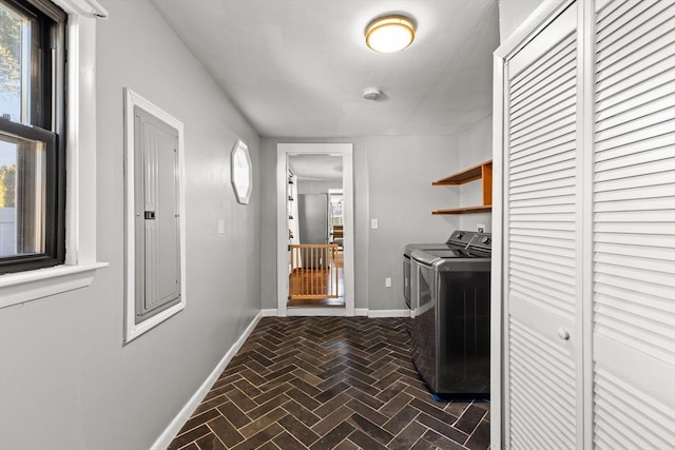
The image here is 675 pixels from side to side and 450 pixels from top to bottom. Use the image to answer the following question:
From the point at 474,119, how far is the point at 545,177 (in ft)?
7.48

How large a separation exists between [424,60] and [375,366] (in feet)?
7.82

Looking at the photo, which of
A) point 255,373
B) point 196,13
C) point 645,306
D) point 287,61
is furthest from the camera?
point 255,373

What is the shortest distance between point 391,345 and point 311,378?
964 mm

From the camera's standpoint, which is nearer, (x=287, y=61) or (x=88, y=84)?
(x=88, y=84)

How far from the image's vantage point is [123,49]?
1215 millimetres

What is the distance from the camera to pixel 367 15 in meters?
1.46

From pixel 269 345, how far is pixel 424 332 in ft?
5.10

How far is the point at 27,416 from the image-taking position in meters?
0.83

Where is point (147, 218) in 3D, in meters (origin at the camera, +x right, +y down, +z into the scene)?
(-0.93, -0.03, 1.37)

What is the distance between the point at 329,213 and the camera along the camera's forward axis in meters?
7.64

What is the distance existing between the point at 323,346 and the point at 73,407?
6.76 ft

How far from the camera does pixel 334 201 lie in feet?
30.8

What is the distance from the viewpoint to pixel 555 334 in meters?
1.03

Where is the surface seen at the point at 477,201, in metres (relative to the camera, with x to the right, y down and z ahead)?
(1.58, -0.26, 3.18)

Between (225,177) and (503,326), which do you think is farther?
(225,177)

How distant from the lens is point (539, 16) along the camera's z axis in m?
1.05

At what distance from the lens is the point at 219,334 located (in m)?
2.27

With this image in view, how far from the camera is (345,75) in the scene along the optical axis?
208cm

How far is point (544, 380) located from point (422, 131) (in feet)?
9.65

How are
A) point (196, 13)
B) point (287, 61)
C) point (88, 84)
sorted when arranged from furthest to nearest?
point (287, 61), point (196, 13), point (88, 84)

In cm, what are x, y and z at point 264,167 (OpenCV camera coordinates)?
(-95, -75, 364)

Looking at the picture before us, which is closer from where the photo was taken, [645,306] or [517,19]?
[645,306]
